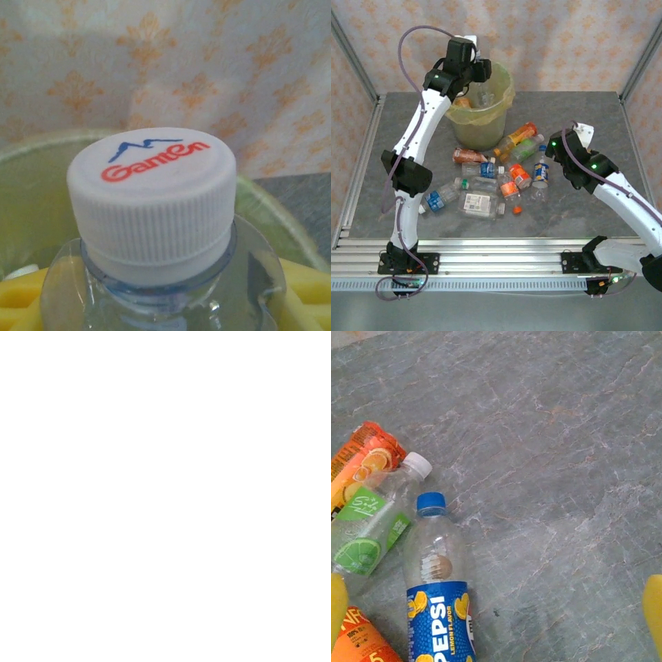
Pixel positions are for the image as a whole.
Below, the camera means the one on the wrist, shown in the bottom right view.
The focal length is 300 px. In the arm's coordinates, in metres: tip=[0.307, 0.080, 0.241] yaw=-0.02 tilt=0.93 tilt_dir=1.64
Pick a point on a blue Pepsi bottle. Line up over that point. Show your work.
Blue Pepsi bottle: at (437, 585)
Going straight down, the gripper lands at: (523, 614)
Offset right in the picture ≈ -0.071 m
Offset up in the picture ≈ 0.022 m
Picture right, in the arm's axes = (cos(yaw), sin(yaw)) = (cos(-0.02), sin(-0.02)) = (1.000, -0.020)
Picture up, in the arm's axes = (-sin(yaw), cos(yaw)) = (0.020, 1.000)
Move = offset right × picture right + offset up × picture up = -0.071 × (1.000, -0.020) + 0.022 × (0.020, 1.000) = (-0.071, 0.023) m
Target = tip + move = (0.307, 0.080) + (-0.071, 0.023) = (0.236, 0.103) m
Length of the move = √((-0.071)² + 0.023²) = 0.075 m
Lined up before moving (within 0.02 m)? 0.075 ≥ 0.02, so no
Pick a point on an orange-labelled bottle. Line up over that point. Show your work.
Orange-labelled bottle: at (341, 475)
Going straight down, the gripper lands at: (523, 614)
Offset right in the picture ≈ -0.187 m
Offset up in the picture ≈ 0.135 m
Picture right, in the arm's axes = (cos(yaw), sin(yaw)) = (cos(-0.02), sin(-0.02)) = (1.000, -0.020)
Picture up, in the arm's axes = (-sin(yaw), cos(yaw)) = (0.020, 1.000)
Move = offset right × picture right + offset up × picture up = -0.187 × (1.000, -0.020) + 0.135 × (0.020, 1.000) = (-0.184, 0.139) m
Target = tip + move = (0.307, 0.080) + (-0.184, 0.139) = (0.123, 0.219) m
Length of the move = √((-0.184)² + 0.139²) = 0.231 m
Lined up before moving (within 0.02 m)? 0.231 ≥ 0.02, so no
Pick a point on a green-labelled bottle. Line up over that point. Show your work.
Green-labelled bottle: at (361, 533)
Going straight down, the gripper lands at: (523, 614)
Offset right in the picture ≈ -0.151 m
Offset up in the picture ≈ 0.071 m
Picture right, in the arm's axes = (cos(yaw), sin(yaw)) = (cos(-0.02), sin(-0.02)) = (1.000, -0.020)
Picture up, in the arm's axes = (-sin(yaw), cos(yaw)) = (0.020, 1.000)
Move = offset right × picture right + offset up × picture up = -0.151 × (1.000, -0.020) + 0.071 × (0.020, 1.000) = (-0.150, 0.074) m
Target = tip + move = (0.307, 0.080) + (-0.150, 0.074) = (0.157, 0.154) m
Length of the move = √((-0.150)² + 0.074²) = 0.167 m
Lined up before moving (within 0.02 m)? 0.167 ≥ 0.02, so no
